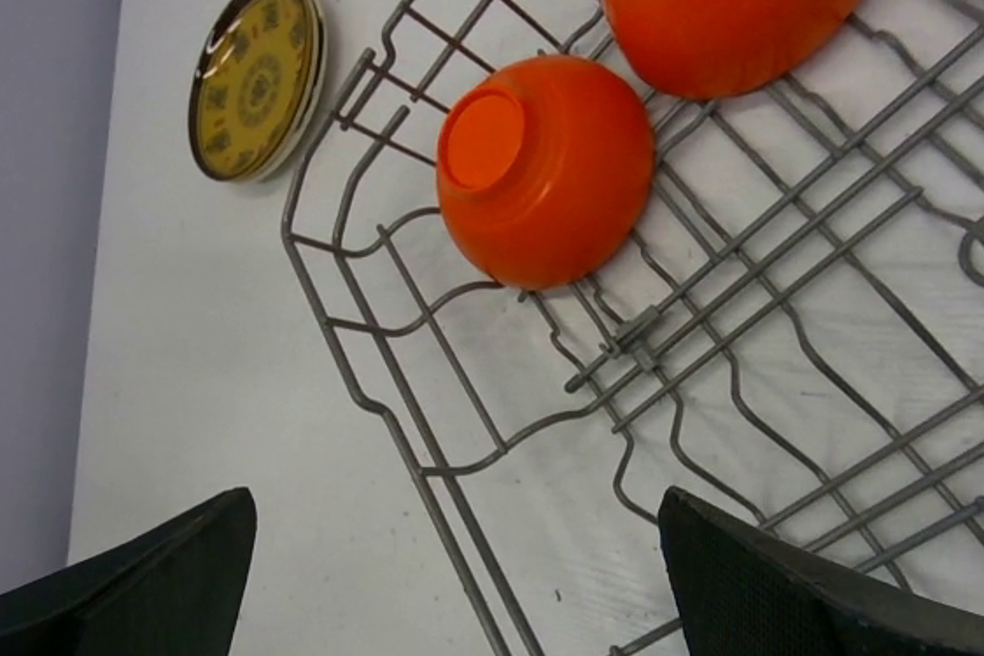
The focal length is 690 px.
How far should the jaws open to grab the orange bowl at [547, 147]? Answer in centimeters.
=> 9.9
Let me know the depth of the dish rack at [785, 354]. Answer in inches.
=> 10.8
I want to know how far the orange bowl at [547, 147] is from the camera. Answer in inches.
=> 11.2
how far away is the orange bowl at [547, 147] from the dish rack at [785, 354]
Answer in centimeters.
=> 12.8
